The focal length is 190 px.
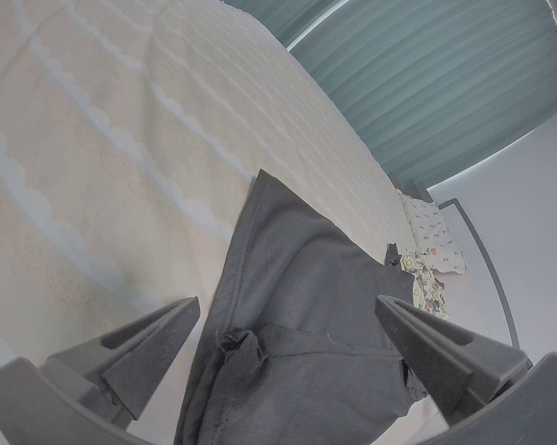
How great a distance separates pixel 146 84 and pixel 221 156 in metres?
0.111

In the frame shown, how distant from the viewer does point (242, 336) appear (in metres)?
0.124

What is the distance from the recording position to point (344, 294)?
0.237 metres

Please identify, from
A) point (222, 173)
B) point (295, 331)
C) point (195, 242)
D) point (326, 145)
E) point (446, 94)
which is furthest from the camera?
point (446, 94)

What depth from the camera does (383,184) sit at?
0.968 metres

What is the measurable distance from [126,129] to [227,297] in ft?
0.496

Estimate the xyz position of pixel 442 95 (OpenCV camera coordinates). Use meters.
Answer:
(1.265, -0.957, 0.989)

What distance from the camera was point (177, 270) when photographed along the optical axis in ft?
0.386

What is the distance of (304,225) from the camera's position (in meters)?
0.220

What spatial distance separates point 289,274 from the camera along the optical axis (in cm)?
18.0

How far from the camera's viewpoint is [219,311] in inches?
4.89

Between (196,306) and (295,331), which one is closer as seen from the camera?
(196,306)

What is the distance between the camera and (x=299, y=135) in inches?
14.22

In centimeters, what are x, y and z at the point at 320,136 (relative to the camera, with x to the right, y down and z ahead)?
(10.7, -22.1, 46.1)

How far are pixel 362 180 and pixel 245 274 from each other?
0.582m

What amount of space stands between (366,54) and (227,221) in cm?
156.5

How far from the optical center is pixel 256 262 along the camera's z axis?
160mm

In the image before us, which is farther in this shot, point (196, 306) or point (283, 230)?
point (283, 230)

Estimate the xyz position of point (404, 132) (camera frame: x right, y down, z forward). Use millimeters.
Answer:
(1056, -748, 1319)

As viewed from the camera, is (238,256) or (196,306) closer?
(196,306)

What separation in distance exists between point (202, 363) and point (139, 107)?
0.667 feet

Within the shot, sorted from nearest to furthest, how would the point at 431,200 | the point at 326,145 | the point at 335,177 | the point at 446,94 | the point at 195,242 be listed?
1. the point at 195,242
2. the point at 335,177
3. the point at 326,145
4. the point at 446,94
5. the point at 431,200
